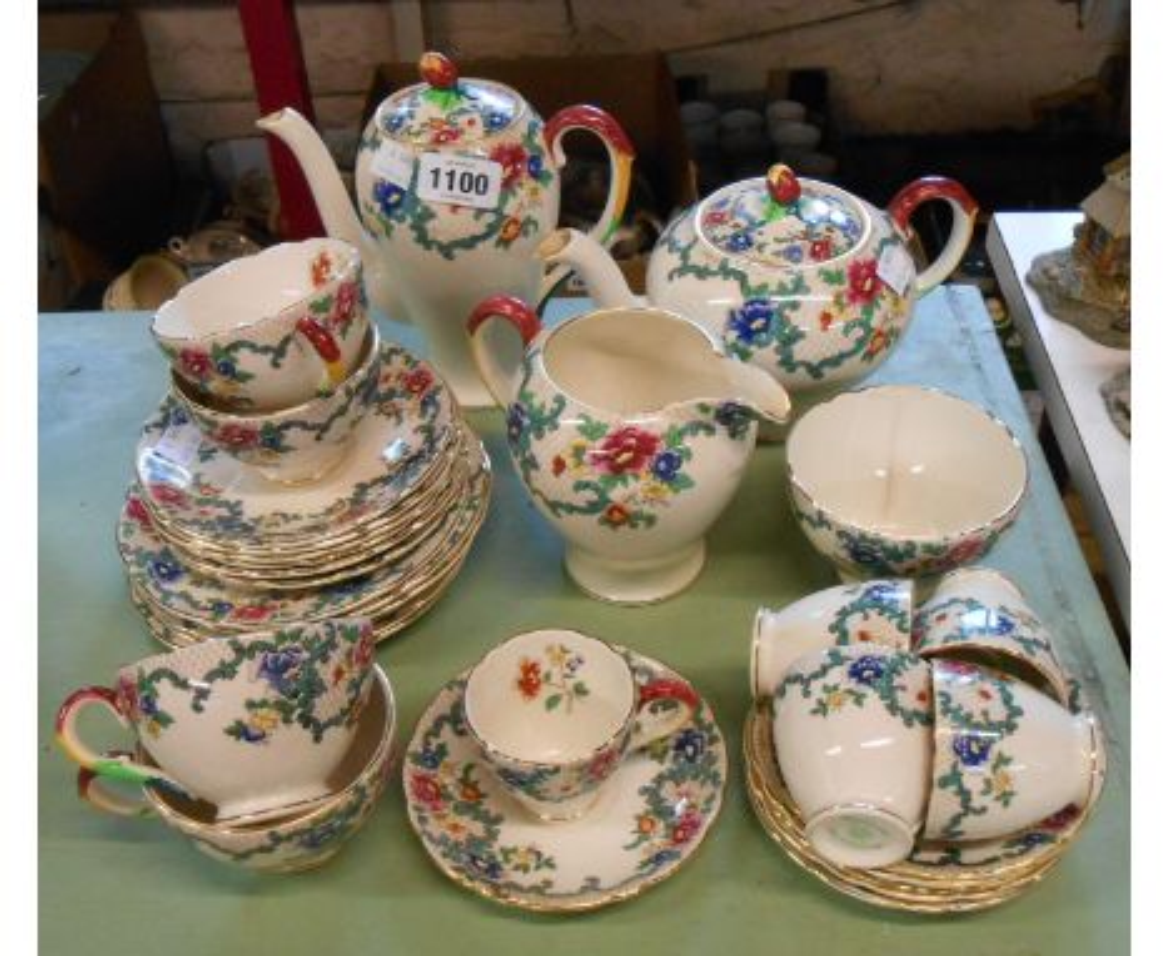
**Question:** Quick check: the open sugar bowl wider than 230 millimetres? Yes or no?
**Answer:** No.

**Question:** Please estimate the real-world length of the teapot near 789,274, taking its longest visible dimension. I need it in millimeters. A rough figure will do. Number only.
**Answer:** 199

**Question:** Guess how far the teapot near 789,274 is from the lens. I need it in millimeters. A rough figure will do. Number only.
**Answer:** 931

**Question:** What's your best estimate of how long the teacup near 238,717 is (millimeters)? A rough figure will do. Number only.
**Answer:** 128

